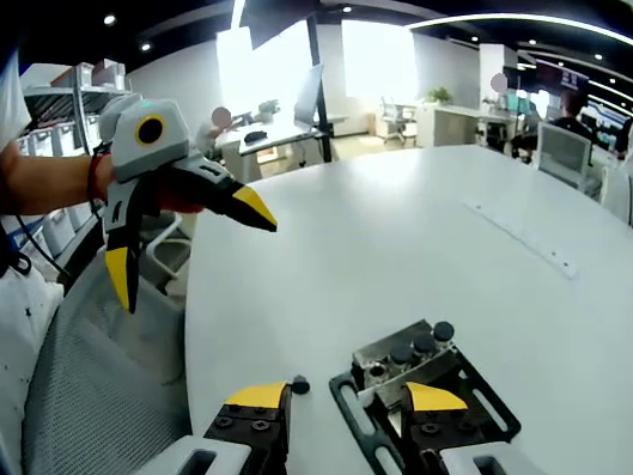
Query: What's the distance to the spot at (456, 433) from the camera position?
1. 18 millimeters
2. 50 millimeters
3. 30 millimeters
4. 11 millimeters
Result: 2
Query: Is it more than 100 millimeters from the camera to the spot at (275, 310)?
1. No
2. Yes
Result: 2
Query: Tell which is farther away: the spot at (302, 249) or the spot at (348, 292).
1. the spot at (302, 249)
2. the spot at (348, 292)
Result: 1
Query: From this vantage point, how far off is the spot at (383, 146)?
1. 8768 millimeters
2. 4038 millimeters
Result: 2
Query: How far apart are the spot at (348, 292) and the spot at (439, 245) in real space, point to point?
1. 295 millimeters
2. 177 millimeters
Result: 2
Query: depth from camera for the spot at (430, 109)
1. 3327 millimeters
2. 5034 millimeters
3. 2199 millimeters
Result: 1
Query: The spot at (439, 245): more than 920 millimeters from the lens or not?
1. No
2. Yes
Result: 1
